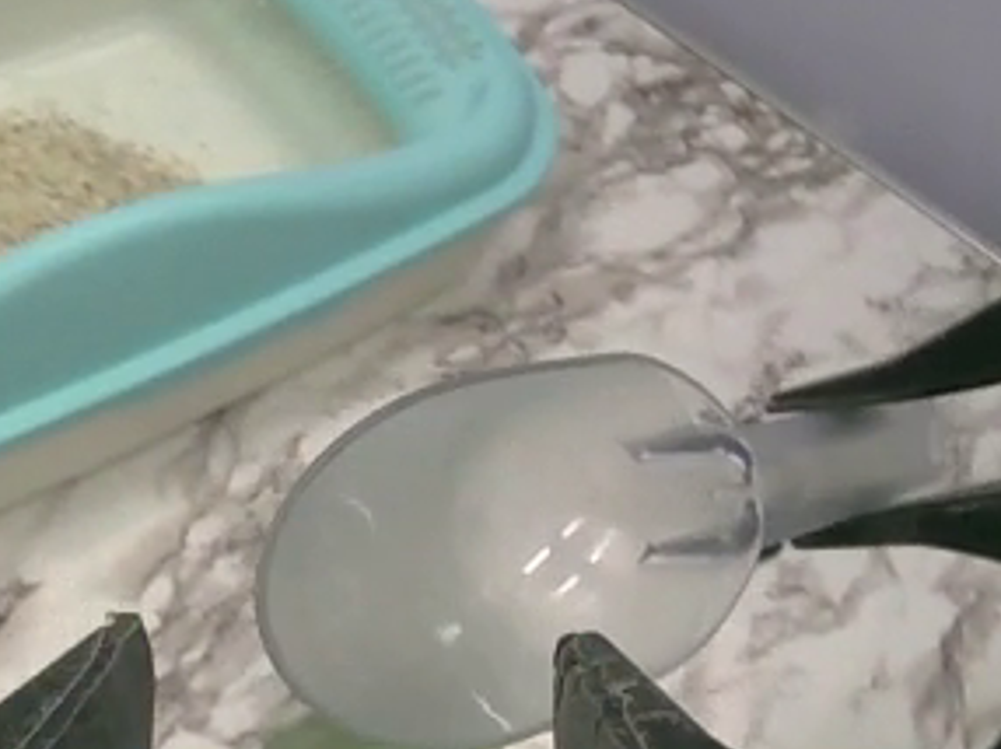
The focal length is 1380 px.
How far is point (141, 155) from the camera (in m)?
0.802
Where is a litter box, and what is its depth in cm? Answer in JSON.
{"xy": [295, 131], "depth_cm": 81.9}
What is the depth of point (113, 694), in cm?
12.5
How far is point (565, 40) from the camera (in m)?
0.902
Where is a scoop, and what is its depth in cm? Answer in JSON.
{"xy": [519, 509], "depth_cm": 24.8}
